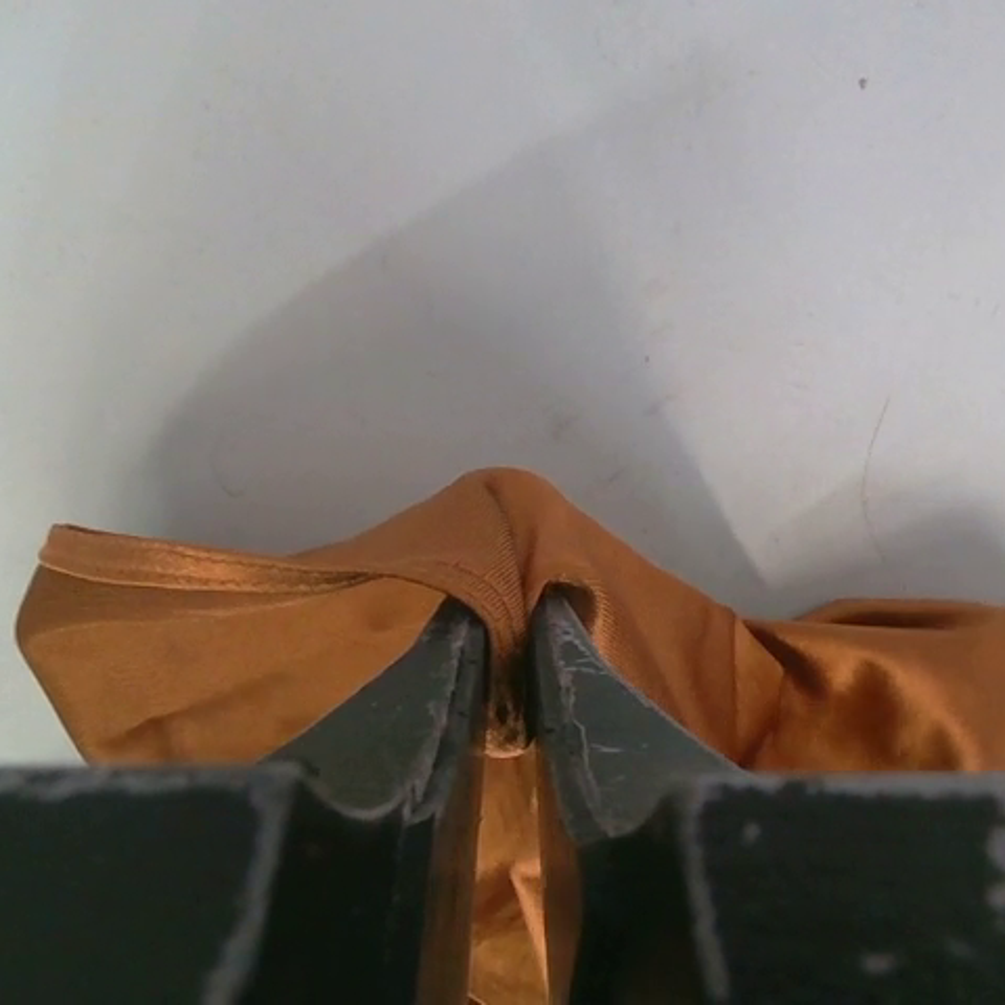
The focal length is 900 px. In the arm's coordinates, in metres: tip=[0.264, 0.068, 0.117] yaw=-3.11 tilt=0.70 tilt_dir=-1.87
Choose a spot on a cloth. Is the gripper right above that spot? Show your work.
Cloth: pixel (197, 648)
Where the gripper would land: (413, 486)
Gap right in the picture ≈ -0.057 m
Gap up in the picture ≈ -0.027 m
Picture right, in the arm's axes = (cos(yaw), sin(yaw)) = (cos(-3.11), sin(-3.11)) = (-1.000, -0.032)
Picture up, in the arm's axes = (-sin(yaw), cos(yaw)) = (0.032, -1.000)
Move = gap right × picture right + gap up × picture up = -0.057 × (-1.000, -0.032) + (-0.027) × (0.032, -1.000) = (0.056, 0.029) m
Target = tip + move = (0.264, 0.068) + (0.056, 0.029) = (0.320, 0.097) m
Length of the move = √(0.056² + 0.029²) = 0.063 m
Lined up (within 0.02 m)? 0.063 ≥ 0.02, so no
